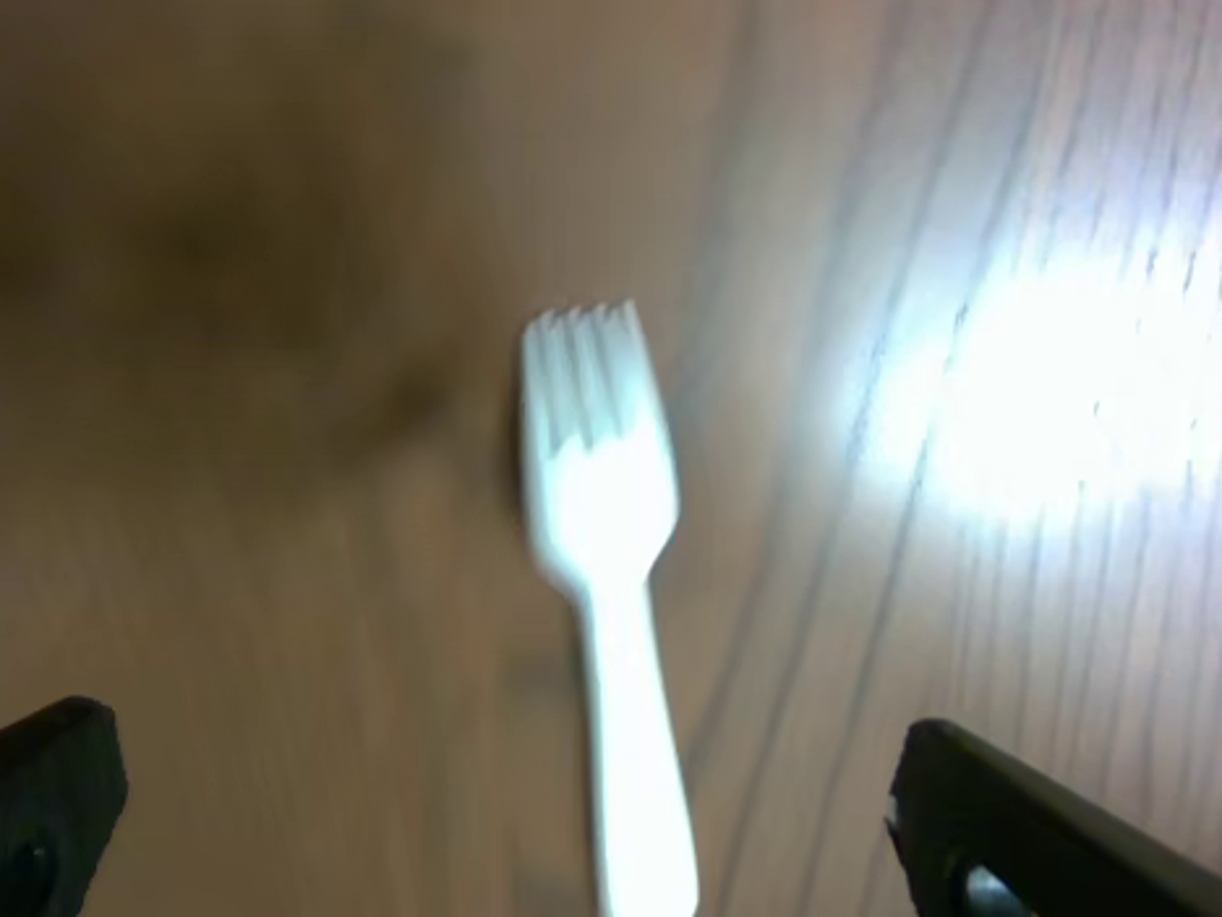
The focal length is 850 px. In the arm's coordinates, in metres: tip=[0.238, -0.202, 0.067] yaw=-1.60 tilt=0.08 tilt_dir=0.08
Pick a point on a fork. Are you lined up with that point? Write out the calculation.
Fork: at (599, 474)
Going straight down, the gripper lands at: (506, 501)
Gap right in the image ~ 0.018 m
Gap up in the image ~ 0.008 m
Image right, in the arm's axes = (cos(yaw), sin(yaw)) = (cos(-1.60), sin(-1.60)) = (-0.029, -1.000)
Image up, in the arm's axes = (-sin(yaw), cos(yaw)) = (1.000, -0.029)
Move = gap right * image right + gap up * image up = 0.018 * (-0.029, -1.000) + 0.008 * (1.000, -0.029) = (0.007, -0.018) m
New position = tip + move = (0.238, -0.202) + (0.007, -0.018) = (0.245, -0.220) m
Length of the move = sqrt(0.007**2 + (-0.018)**2) = 0.019 m
Lined up (within 0.02 m)? 0.019 < 0.02, so yes
